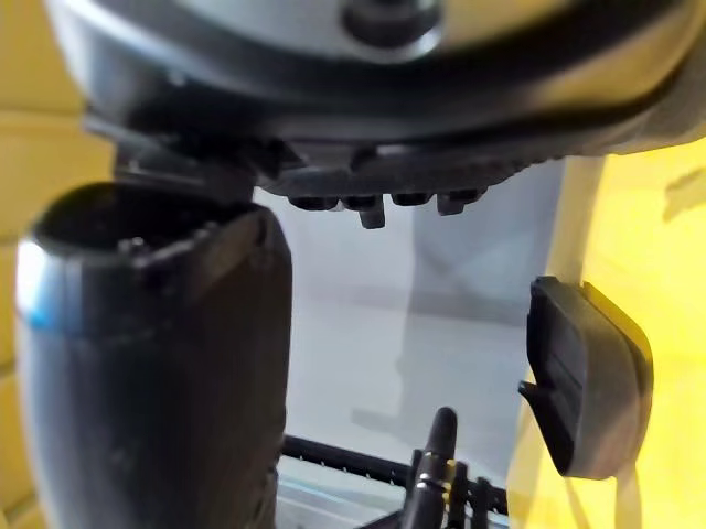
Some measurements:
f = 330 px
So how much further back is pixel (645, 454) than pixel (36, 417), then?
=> My estimate is 7.1 in.
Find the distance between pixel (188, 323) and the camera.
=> It's 1.6 in away.
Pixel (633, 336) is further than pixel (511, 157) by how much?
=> The gap is 7.6 in.
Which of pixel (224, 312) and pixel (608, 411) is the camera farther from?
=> pixel (608, 411)
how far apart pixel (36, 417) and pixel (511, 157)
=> Roughly 3.1 in in a straight line.
